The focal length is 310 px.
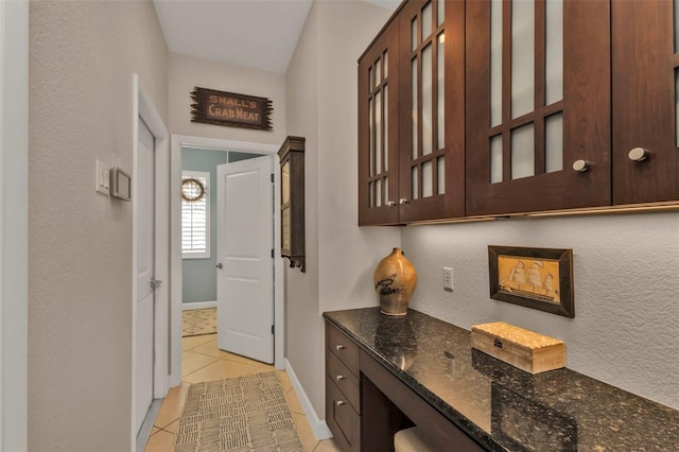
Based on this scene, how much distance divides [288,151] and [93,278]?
1.50 m

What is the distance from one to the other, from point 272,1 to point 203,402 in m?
3.02

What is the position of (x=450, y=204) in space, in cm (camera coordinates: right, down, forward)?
(42, -8, 121)

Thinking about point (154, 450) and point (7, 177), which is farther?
point (154, 450)

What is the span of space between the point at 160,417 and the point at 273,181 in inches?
83.3

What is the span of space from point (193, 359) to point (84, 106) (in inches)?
115

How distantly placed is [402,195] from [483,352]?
0.76 m

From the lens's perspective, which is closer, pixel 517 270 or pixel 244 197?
pixel 517 270

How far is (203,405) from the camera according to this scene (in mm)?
2420

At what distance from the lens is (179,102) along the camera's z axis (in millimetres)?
2783

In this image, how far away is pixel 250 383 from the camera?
9.03 ft

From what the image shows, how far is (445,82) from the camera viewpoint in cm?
123

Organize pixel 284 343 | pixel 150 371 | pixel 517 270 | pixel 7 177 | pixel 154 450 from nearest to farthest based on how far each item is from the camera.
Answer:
pixel 7 177, pixel 517 270, pixel 154 450, pixel 150 371, pixel 284 343

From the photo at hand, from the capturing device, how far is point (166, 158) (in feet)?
8.66

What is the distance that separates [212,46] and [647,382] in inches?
131

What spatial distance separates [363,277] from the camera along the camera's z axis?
6.82ft

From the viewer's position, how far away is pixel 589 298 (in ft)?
3.49

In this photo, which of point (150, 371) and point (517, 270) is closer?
point (517, 270)

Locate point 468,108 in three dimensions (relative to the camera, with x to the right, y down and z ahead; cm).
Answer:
(46, -42, 112)

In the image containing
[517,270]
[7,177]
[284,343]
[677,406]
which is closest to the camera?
[7,177]

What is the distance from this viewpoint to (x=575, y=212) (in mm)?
1026

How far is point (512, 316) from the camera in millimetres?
1338

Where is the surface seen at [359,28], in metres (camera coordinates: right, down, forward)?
(0.13, -1.35, 2.15)
